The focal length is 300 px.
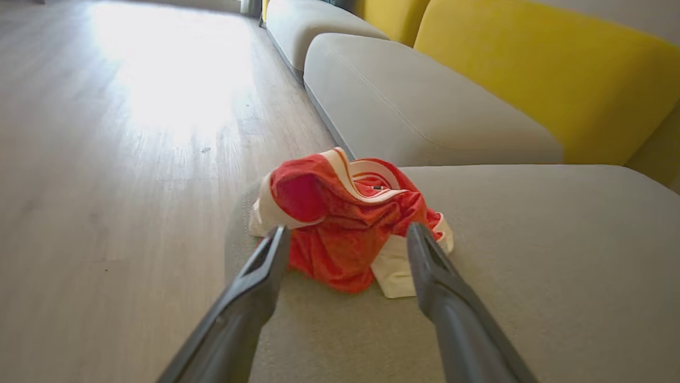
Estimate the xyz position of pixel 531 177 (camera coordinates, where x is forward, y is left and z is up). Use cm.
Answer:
(57.8, -38.3, 2.8)

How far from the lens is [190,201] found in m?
0.858

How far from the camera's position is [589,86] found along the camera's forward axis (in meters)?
0.841

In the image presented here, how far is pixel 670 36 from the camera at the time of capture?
2.836 feet

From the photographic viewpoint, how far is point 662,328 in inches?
12.71

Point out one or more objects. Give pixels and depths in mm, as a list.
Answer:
- grey seat (562, 270): 372 mm

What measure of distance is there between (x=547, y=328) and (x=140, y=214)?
901 mm

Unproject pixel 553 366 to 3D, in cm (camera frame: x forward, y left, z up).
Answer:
(26.7, -20.0, -16.3)

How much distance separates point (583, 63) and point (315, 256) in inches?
41.80

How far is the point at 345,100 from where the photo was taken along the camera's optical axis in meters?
1.050

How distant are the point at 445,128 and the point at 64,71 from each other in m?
1.727

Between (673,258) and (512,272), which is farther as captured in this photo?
(673,258)

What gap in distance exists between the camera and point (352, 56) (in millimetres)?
1133

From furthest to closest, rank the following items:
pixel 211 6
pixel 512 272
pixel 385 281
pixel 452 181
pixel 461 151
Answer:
1. pixel 211 6
2. pixel 461 151
3. pixel 452 181
4. pixel 512 272
5. pixel 385 281

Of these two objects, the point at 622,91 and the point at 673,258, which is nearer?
the point at 673,258

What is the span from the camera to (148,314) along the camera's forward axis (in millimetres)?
600

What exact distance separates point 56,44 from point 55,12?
0.783m

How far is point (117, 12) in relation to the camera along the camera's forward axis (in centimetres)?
224.7
